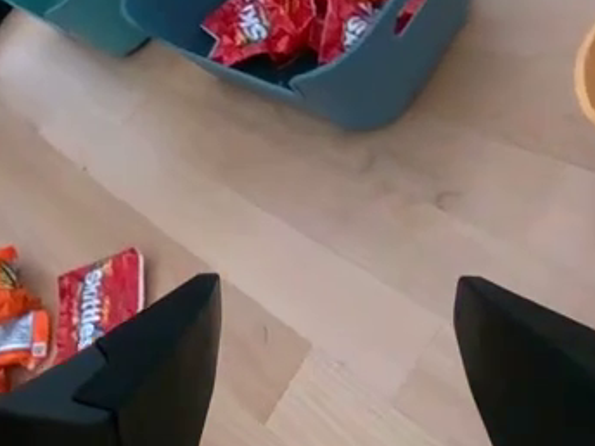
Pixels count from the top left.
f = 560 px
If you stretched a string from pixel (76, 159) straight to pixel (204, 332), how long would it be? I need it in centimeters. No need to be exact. 40cm.
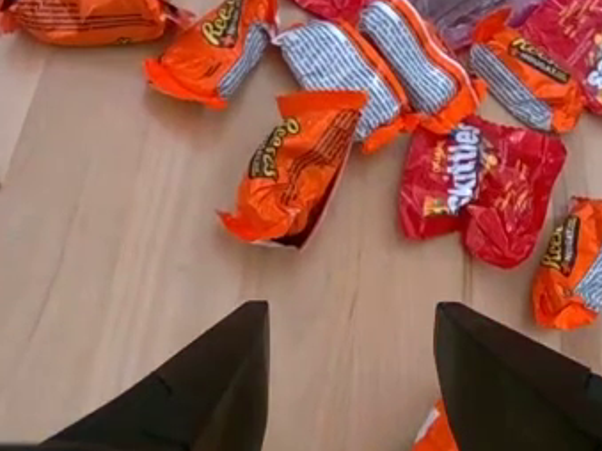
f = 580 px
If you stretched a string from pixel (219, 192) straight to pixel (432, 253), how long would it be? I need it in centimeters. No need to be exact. 9cm.
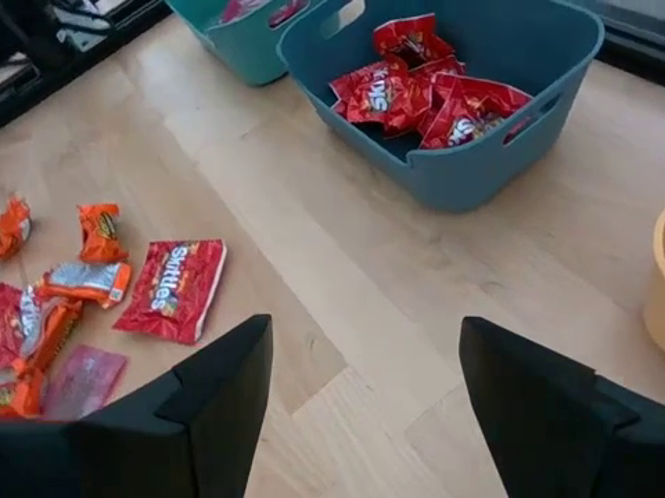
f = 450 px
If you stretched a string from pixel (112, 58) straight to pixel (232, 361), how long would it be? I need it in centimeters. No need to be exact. 65cm.
